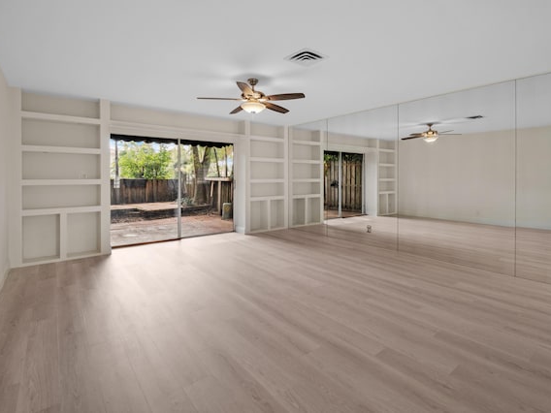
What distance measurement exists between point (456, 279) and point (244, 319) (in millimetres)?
2646

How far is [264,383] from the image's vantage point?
5.86 ft

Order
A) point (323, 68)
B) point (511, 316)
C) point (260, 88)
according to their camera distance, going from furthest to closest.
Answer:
point (260, 88), point (323, 68), point (511, 316)

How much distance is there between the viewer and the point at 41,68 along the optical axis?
3.69 meters

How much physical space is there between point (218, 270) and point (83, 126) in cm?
330

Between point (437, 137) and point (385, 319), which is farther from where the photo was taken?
point (437, 137)

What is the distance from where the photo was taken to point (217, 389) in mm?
1743

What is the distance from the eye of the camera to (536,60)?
329 cm

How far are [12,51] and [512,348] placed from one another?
5.24 meters

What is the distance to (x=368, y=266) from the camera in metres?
4.24

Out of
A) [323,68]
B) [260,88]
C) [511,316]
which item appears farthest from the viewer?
[260,88]

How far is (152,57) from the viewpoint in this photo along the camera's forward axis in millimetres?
3404

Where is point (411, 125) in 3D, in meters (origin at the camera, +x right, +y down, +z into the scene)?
(2.20, -1.31, 4.87)

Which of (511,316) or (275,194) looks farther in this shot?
(275,194)

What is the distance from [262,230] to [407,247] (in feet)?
10.9

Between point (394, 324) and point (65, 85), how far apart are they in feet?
16.4

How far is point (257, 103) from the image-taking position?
410 cm

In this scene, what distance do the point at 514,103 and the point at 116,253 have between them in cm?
614

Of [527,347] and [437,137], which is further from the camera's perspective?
[437,137]

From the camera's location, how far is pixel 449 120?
4.48 m

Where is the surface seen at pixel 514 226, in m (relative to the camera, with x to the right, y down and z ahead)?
(3.04, 0.25, 3.81)

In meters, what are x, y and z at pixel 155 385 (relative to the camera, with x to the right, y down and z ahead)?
(-0.69, 1.03, 1.78)

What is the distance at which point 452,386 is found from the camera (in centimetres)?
172
